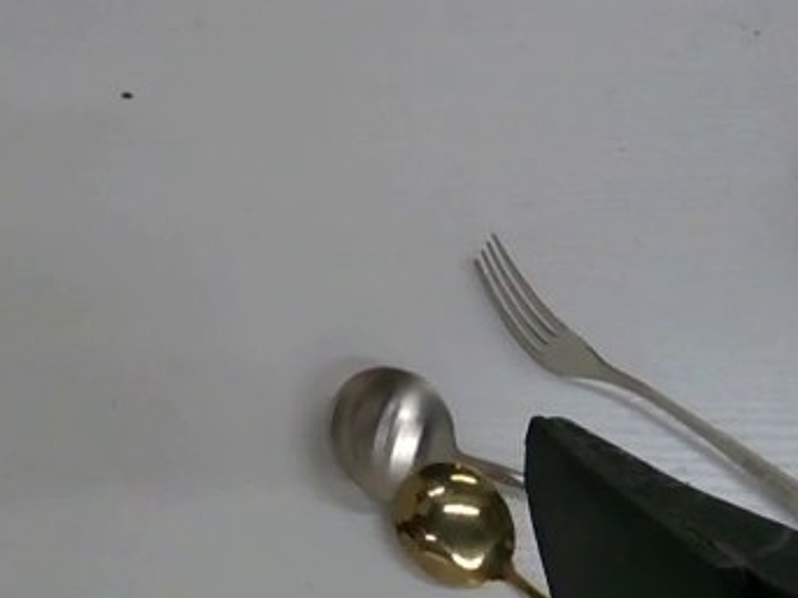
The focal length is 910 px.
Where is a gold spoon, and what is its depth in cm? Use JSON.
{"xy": [454, 524], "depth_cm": 30.7}
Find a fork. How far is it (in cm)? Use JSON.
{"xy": [538, 331], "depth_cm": 34.9}
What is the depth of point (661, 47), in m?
0.39
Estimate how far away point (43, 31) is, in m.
0.41
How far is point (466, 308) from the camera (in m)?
0.36
